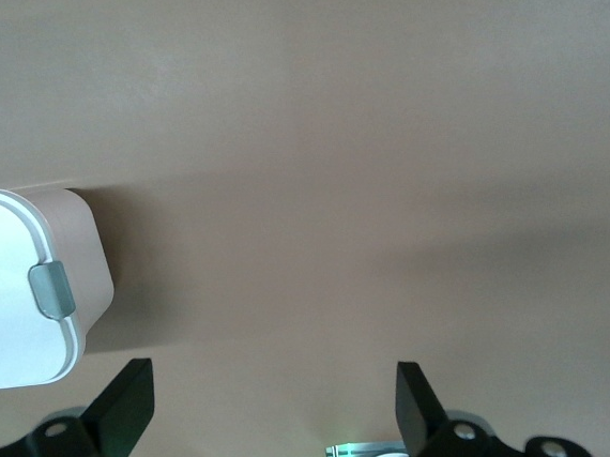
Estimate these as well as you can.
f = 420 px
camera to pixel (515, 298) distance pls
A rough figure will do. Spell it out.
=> Sixty centimetres
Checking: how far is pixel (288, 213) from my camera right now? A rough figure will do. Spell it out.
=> Fifty-eight centimetres
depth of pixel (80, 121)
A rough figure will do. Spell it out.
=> Fifty-six centimetres
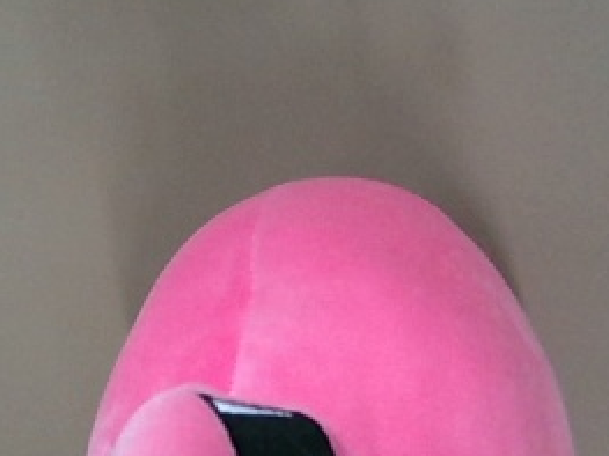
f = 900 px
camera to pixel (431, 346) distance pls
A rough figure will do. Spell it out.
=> Twenty-two centimetres
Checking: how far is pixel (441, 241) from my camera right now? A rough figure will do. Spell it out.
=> Twenty-five centimetres
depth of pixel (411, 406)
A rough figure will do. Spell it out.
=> Twenty centimetres
